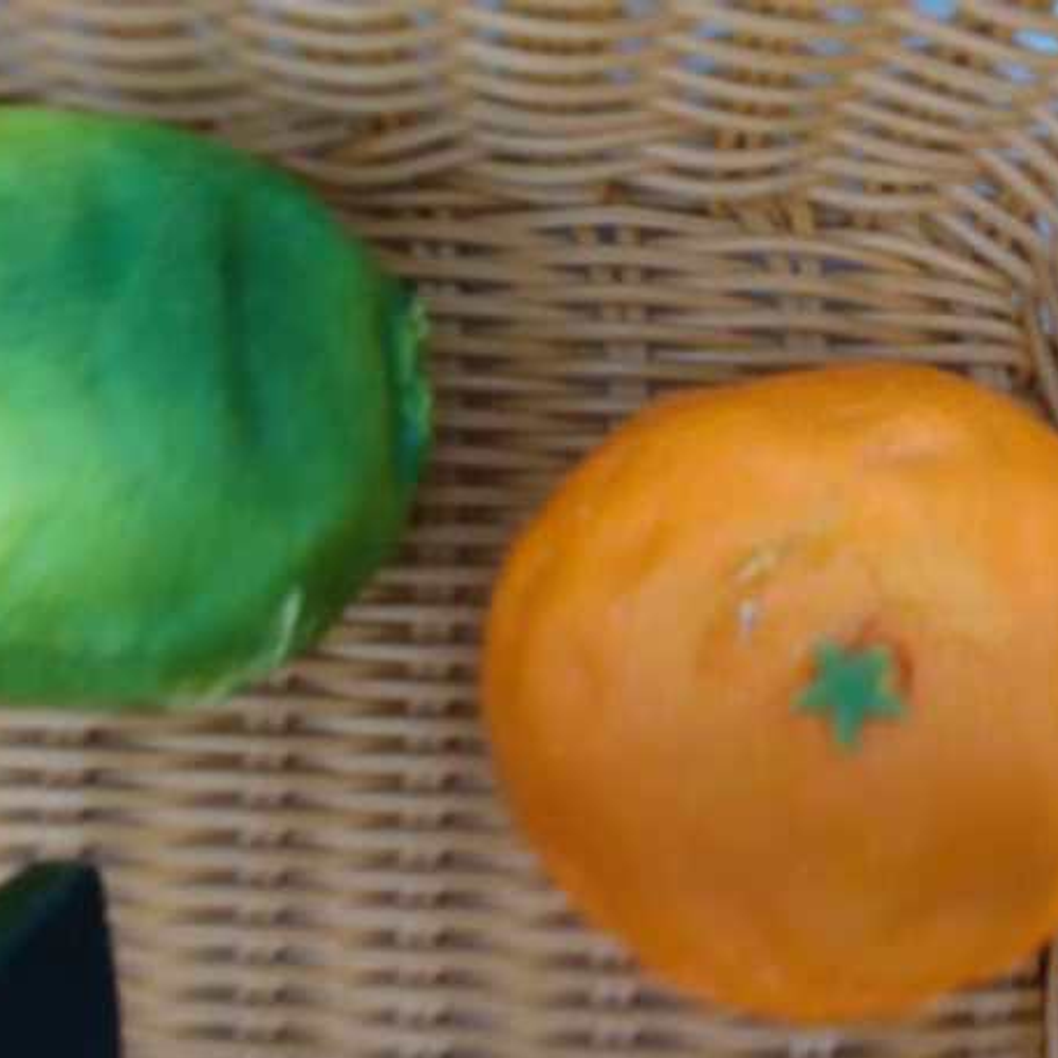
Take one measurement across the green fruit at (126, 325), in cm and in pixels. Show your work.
Physical size ≈ 6.2 cm
Edge pixels: (126, 119), (126, 708)
Size in the image = 708 - 119 = 589 px
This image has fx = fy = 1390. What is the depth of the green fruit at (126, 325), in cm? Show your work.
Depth = focal length * physical size / size in the image = 1390 * 6.2 / 589 = 14.6 cm
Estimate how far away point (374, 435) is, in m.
0.15
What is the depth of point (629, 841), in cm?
15.0
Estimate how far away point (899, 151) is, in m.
0.19
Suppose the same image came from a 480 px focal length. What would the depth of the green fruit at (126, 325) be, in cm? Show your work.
Depth = focal length * physical size / size in the image = 480 * 6.2 / 589 = 5.1 cm
